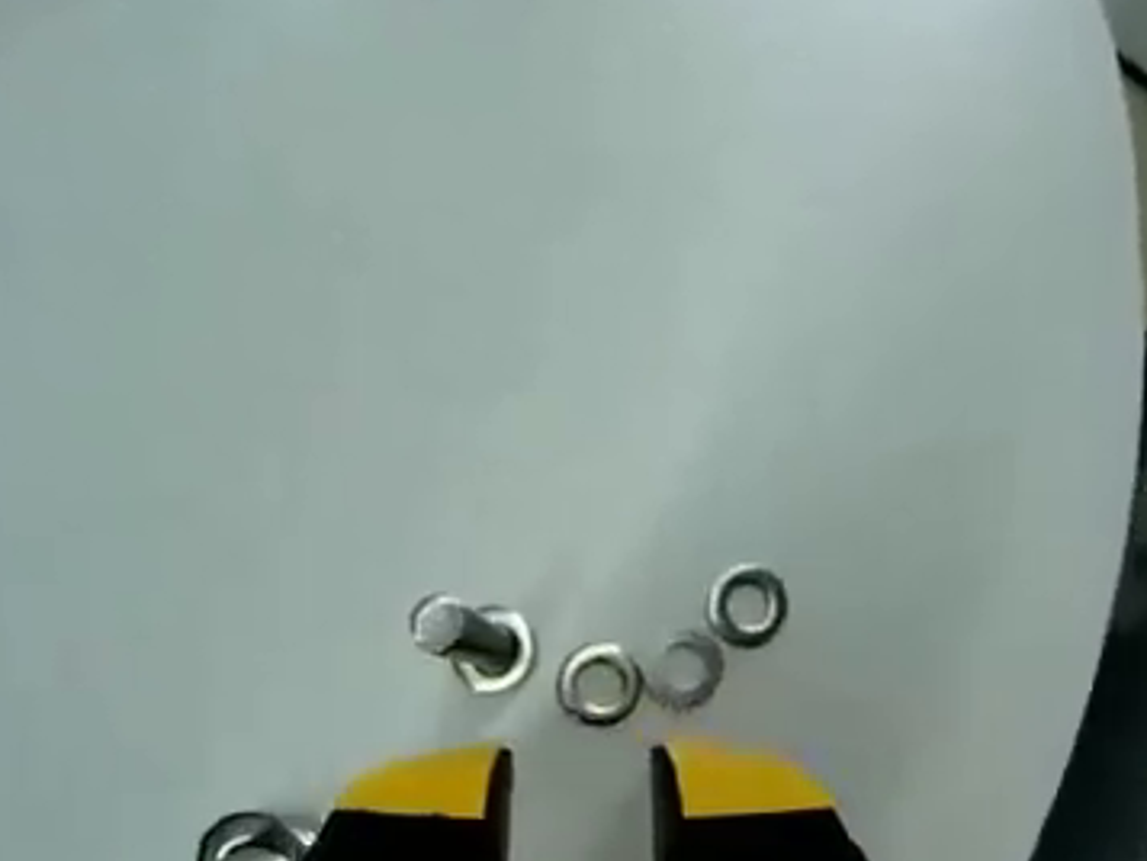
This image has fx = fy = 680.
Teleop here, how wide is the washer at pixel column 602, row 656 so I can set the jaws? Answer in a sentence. Width-wise, the washer at pixel column 602, row 656 comes in at 2.0 centimeters.
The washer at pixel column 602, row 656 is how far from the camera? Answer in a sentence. The estimated depth of the washer at pixel column 602, row 656 from the camera is 15.8 centimeters.
